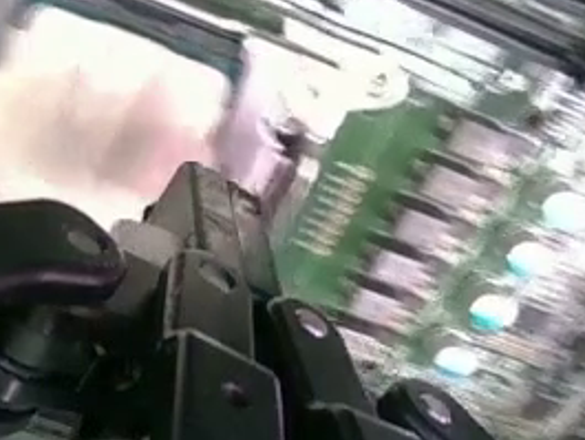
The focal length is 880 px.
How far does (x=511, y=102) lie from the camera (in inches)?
7.14

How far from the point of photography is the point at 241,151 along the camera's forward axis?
0.173 metres

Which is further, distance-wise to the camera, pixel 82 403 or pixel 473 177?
pixel 473 177

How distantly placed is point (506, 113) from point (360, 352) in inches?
2.44

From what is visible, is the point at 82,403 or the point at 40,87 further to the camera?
the point at 40,87

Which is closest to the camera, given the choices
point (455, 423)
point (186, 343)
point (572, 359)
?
point (186, 343)

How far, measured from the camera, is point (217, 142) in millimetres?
171

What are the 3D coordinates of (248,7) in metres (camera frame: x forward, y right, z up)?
(0.164, -0.009, 0.039)

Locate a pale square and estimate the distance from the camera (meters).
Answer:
(109, 113), 0.164 meters

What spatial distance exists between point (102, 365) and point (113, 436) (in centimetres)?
1.5

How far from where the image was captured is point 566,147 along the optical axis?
0.187 m

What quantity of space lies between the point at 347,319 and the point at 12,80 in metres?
0.089

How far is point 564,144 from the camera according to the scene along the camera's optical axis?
0.187 meters

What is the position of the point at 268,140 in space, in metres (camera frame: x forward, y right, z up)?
(0.174, -0.005, 0.015)

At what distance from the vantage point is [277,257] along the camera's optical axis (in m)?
0.192

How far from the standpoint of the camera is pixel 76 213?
0.113 m

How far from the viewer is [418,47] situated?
0.173 meters
